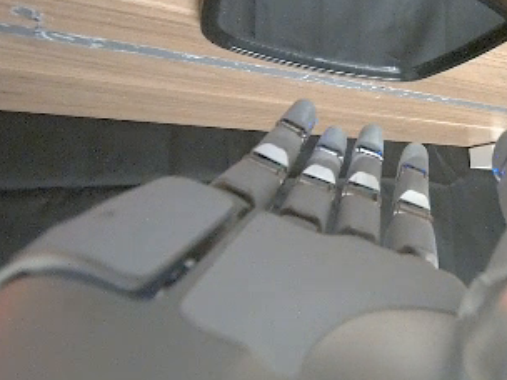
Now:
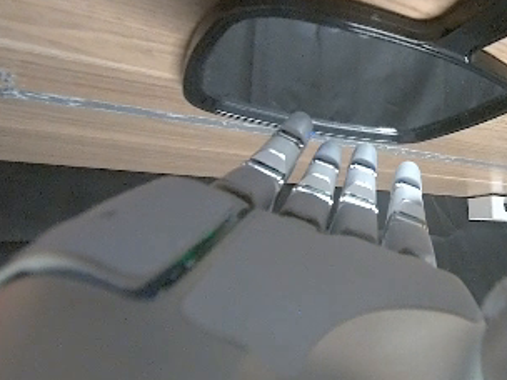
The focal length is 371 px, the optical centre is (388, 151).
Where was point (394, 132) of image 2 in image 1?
[397, 70]
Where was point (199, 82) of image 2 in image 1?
[215, 17]
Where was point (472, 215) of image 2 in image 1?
[474, 164]
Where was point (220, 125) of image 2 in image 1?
[233, 67]
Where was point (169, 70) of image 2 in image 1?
[187, 5]
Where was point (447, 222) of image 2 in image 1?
[449, 170]
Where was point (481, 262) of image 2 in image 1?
[482, 208]
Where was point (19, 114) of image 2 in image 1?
[44, 58]
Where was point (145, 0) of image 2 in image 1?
out of view
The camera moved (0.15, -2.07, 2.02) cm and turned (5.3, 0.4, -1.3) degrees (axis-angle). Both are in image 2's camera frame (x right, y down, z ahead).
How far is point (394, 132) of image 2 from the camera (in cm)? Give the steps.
In image 1: (397, 70)
Lens distortion: small, but non-square pixels can throw off triangulation
Depth ≈ 30.2 cm
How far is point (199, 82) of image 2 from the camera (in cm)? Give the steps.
In image 1: (215, 17)
Lens distortion: small, but non-square pixels can throw off triangulation
Depth ≈ 20.1 cm
